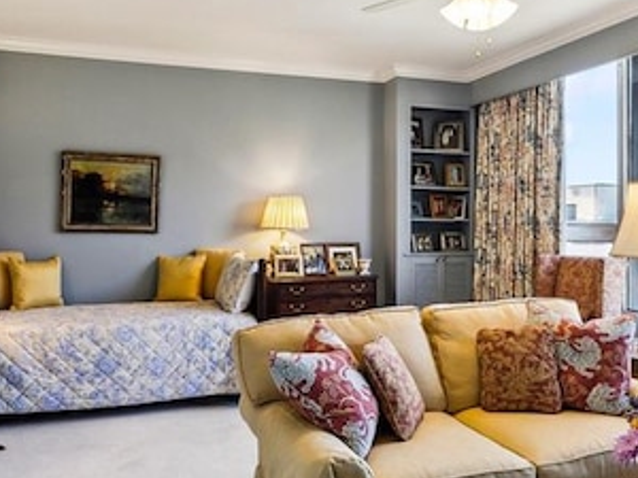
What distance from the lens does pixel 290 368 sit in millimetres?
2236

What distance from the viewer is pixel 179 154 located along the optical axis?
5.82 m

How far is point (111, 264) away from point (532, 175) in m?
3.50

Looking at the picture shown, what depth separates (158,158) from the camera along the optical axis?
5757mm

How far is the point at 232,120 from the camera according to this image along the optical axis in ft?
19.5

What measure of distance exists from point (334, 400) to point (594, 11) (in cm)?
335

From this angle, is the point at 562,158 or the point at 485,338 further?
the point at 562,158

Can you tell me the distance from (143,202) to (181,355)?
1635 millimetres

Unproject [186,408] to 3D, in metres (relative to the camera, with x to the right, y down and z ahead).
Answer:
(-0.88, 1.15, 4.71)

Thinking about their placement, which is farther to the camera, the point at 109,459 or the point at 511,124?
the point at 511,124

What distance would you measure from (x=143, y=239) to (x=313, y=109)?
187 centimetres

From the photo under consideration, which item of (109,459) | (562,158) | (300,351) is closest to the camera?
(300,351)

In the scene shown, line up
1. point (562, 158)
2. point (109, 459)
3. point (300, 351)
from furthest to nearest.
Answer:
point (562, 158), point (109, 459), point (300, 351)

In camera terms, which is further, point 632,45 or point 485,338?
point 632,45

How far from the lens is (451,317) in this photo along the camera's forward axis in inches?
114

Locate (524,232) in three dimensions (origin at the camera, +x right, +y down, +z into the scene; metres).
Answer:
(1.69, -0.05, 5.37)

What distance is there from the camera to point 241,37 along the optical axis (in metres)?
5.11

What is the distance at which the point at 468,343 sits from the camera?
283 centimetres

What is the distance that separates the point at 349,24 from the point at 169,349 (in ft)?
8.35

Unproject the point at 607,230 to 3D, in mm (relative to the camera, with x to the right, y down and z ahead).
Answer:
(2101, -63, 4713)

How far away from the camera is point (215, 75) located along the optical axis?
232 inches

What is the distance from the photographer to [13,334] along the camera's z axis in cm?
434

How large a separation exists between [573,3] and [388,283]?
9.98 feet
